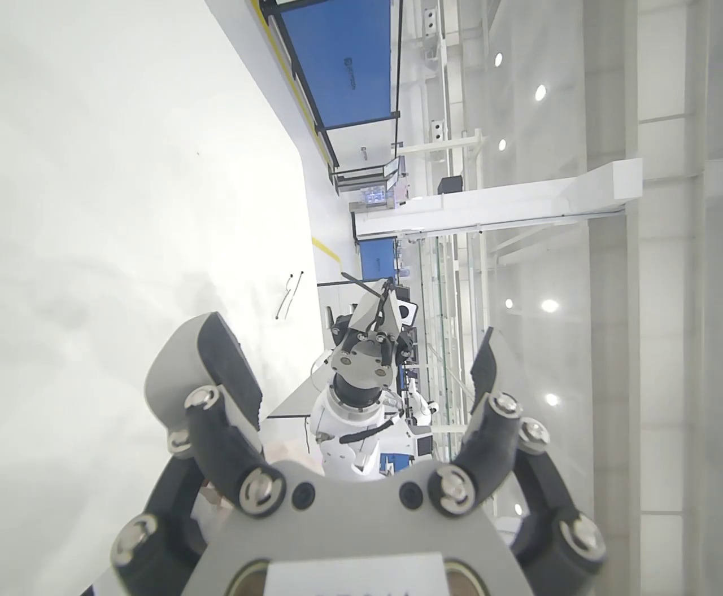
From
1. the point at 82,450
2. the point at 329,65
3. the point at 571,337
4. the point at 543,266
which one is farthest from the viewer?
the point at 543,266

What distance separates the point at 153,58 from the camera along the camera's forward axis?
24.3 cm

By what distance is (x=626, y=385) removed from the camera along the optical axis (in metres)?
2.14

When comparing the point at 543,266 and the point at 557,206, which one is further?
the point at 543,266

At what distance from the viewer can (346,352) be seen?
26.4cm

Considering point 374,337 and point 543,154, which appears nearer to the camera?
point 374,337

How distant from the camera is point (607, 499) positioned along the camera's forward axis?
2.24 m

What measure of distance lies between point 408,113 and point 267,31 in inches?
123.40

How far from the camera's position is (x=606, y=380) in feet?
7.61

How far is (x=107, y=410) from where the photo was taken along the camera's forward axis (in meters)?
0.19

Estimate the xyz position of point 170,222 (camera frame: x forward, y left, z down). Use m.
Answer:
(0.260, 0.186, -0.093)

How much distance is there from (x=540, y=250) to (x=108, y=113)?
383.7 cm

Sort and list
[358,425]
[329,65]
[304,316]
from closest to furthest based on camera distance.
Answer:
1. [358,425]
2. [304,316]
3. [329,65]

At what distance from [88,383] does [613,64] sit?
3.49 m

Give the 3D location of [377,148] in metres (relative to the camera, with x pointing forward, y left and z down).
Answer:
(3.076, -0.268, -1.970)

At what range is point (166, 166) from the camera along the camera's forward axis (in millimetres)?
257

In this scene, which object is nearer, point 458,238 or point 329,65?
point 329,65

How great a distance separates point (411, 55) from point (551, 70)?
83.20 inches

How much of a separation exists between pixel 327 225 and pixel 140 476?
2867mm

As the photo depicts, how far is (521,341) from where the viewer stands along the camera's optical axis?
356.4 cm

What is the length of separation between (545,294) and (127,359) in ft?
12.34

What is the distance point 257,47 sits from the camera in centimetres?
137.3

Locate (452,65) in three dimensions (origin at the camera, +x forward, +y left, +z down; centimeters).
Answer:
(376.7, -146.8, -371.9)
